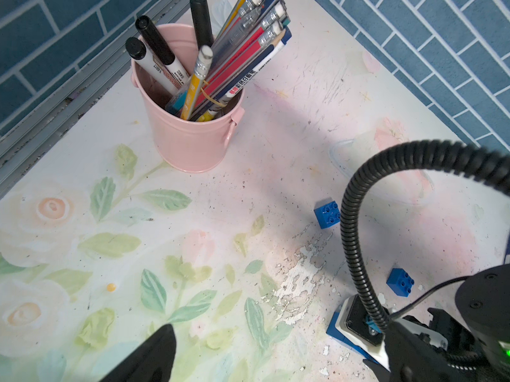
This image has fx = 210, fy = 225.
The small blue brick at 400,281 vs. the pen cup — which is nearer the gripper? Answer: That's the pen cup.
